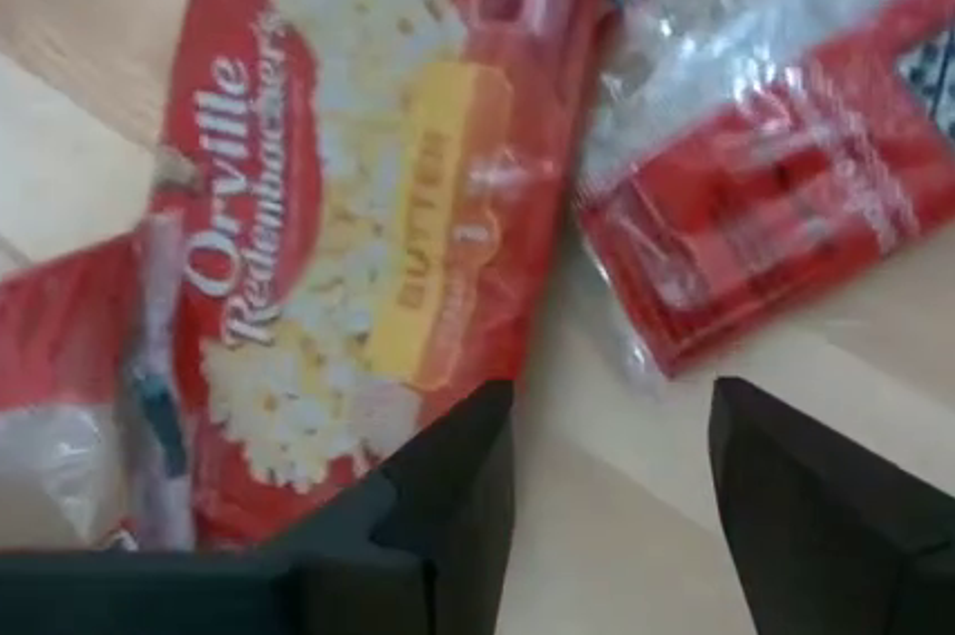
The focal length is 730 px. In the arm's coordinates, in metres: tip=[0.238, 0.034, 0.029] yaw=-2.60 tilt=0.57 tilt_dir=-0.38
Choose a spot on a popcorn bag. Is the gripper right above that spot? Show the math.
Popcorn bag: pixel (383, 70)
Spot straight below the gripper: (662, 398)
Gap right in the picture ≈ -0.051 m
Gap up in the picture ≈ 0.065 m
Picture right, in the arm's axes = (cos(yaw), sin(yaw)) = (cos(-2.60), sin(-2.60)) = (-0.857, -0.516)
Picture up, in the arm's axes = (-sin(yaw), cos(yaw)) = (0.516, -0.857)
Move = gap right × picture right + gap up × picture up = -0.051 × (-0.857, -0.516) + 0.065 × (0.516, -0.857) = (0.077, -0.029) m
Goal = tip + move = (0.238, 0.034) + (0.077, -0.029) = (0.315, 0.005) m
Length of the move = √(0.077² + (-0.029)²) = 0.082 m
Lined up (within 0.02 m)? 0.082 ≥ 0.02, so no
